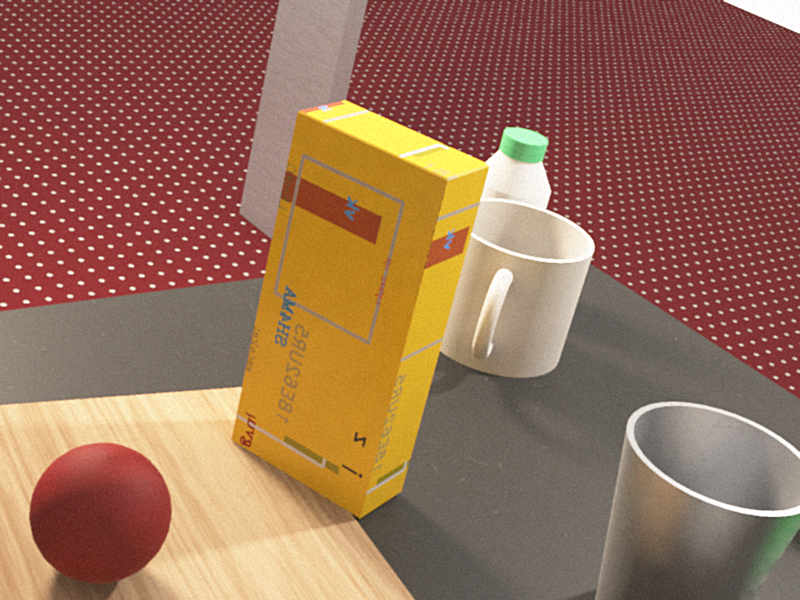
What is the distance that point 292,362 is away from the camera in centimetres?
66.0

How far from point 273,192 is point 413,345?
188.9 centimetres

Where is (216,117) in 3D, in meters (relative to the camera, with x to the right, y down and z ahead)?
(-0.412, -0.410, 3.036)

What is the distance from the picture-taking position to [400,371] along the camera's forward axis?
627 millimetres

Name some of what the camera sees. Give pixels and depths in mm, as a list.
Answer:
- box (355, 302): 628 mm

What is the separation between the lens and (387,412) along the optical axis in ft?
2.081

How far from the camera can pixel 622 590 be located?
2.003 feet

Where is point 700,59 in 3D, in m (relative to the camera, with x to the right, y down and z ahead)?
(1.029, -0.824, 4.629)

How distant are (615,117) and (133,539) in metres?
3.342

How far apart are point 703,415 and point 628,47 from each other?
4.059 m

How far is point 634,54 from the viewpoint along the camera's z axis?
4477mm

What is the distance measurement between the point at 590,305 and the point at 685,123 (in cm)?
303.3

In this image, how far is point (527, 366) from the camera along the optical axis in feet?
2.730

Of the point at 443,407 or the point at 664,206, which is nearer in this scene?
the point at 443,407

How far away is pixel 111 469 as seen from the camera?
21.76 inches

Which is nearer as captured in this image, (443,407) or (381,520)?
(381,520)

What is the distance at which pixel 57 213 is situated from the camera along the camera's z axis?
241.0 centimetres

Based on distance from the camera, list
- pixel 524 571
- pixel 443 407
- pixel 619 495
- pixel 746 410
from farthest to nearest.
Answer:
1. pixel 746 410
2. pixel 443 407
3. pixel 524 571
4. pixel 619 495
